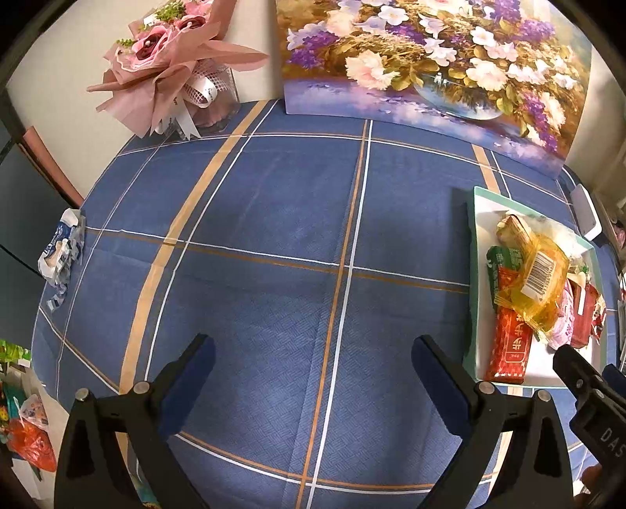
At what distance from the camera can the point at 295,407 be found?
18.8 cm

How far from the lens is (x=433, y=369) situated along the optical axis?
0.08 metres

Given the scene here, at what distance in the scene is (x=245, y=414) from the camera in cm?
18.7

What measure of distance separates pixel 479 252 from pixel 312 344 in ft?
0.71

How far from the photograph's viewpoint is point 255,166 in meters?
0.33

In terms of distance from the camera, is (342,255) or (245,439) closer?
(245,439)

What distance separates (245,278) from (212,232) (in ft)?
0.27

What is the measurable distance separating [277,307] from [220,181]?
0.21 meters

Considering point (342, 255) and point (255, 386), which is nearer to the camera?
point (255, 386)

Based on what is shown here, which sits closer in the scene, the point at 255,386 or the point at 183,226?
the point at 255,386

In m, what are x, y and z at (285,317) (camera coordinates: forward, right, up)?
(0.226, -0.025, -0.047)

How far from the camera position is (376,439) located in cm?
16.8

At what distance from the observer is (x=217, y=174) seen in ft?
1.07

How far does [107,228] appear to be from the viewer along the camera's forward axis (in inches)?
12.32

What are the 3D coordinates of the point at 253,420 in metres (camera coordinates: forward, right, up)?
(0.184, -0.053, -0.139)

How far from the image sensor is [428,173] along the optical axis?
0.29 meters

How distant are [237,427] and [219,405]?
0.03 metres
